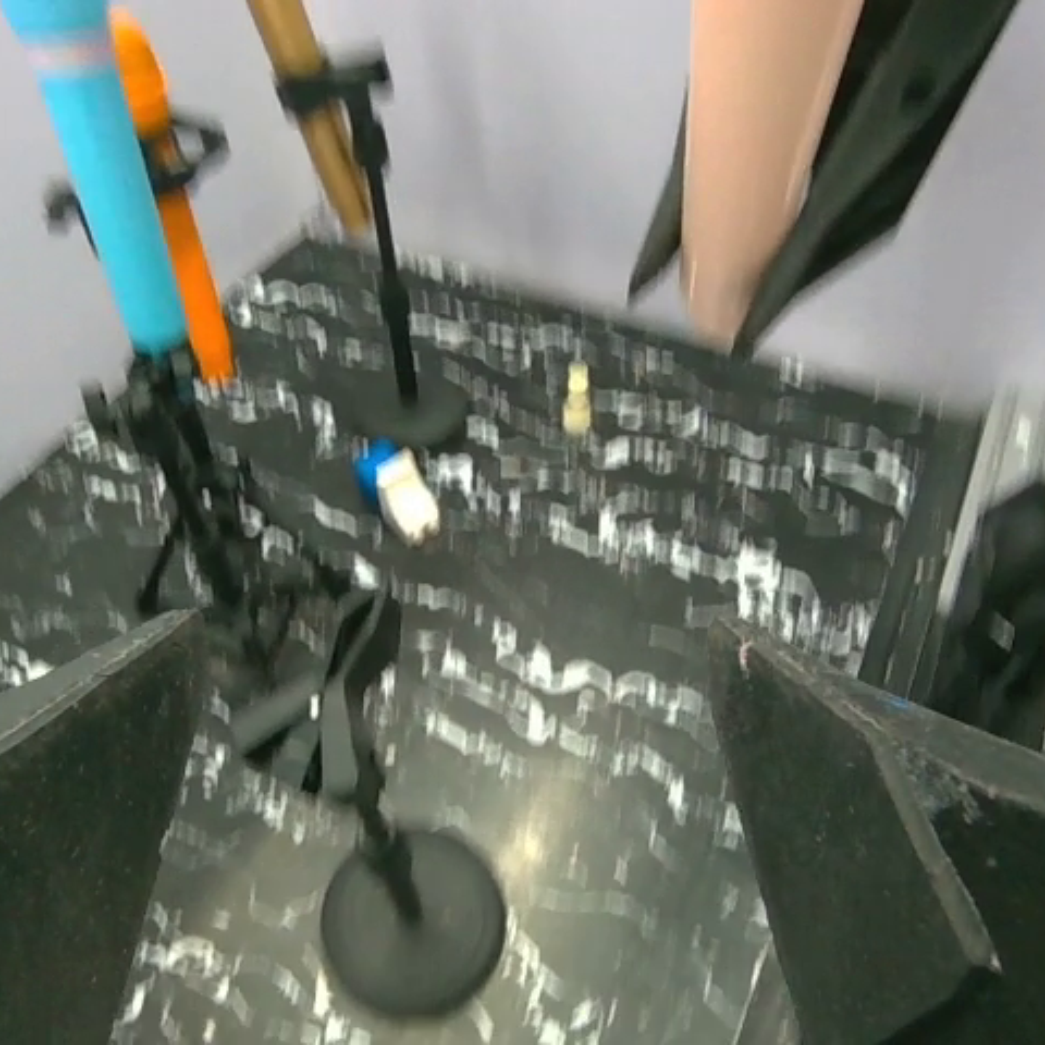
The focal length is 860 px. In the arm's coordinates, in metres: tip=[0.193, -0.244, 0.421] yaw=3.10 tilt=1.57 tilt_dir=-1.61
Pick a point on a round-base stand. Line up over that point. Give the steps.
Round-base stand: pixel (421, 969)
Going straight down, the gripper lands at: (498, 1041)
Gap right in the image ~ -0.044 m
Gap up in the image ~ 0.036 m
Image right, in the arm's axes = (cos(yaw), sin(yaw)) = (cos(3.10), sin(3.10)) = (-0.999, 0.042)
Image up, in the arm's axes = (-sin(yaw), cos(yaw)) = (-0.042, -0.999)
Move = gap right * image right + gap up * image up = -0.044 * (-0.999, 0.042) + 0.036 * (-0.042, -0.999) = (0.042, -0.038) m
Target = tip + move = (0.193, -0.244) + (0.042, -0.038) = (0.235, -0.282) m
Distance to move = sqrt(0.042**2 + (-0.038)**2) = 0.057 m
Lined up before the move (within 0.02 m)? 0.057 >= 0.02, so no
